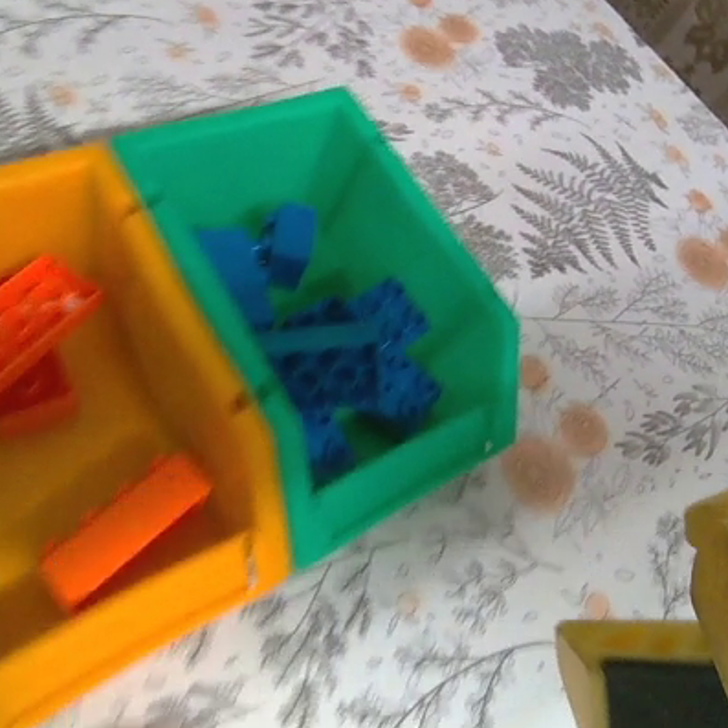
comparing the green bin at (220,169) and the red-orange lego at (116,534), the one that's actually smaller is the red-orange lego.
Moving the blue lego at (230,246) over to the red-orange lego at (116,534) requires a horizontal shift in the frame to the left.
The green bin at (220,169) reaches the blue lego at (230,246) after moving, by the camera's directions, 0.004 m right, 0.035 m down and 0.003 m forward.
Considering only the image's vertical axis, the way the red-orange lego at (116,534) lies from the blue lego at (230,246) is down.
